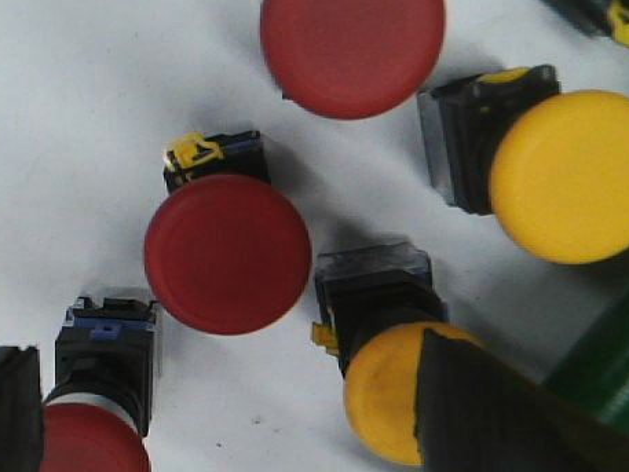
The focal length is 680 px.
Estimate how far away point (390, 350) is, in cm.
16.4
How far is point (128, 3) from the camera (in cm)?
21.0
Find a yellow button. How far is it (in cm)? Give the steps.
Position in the image: (580, 165)
Endpoints: (578, 92), (578, 262)
Apparent size = 262 - 92 = 170 px
Actual size ≈ 3.7 cm
Depth = focal length × actual size / apparent size = 680 × 3.7 / 170 = 14.8 cm
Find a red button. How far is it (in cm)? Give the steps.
Position in the image: (354, 2)
Endpoints: (260, 25), (443, 25)
Apparent size = 443 - 260 = 183 px
Actual size ≈ 3.8 cm
Depth = focal length × actual size / apparent size = 680 × 3.8 / 183 = 14.1 cm
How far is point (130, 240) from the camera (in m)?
0.233
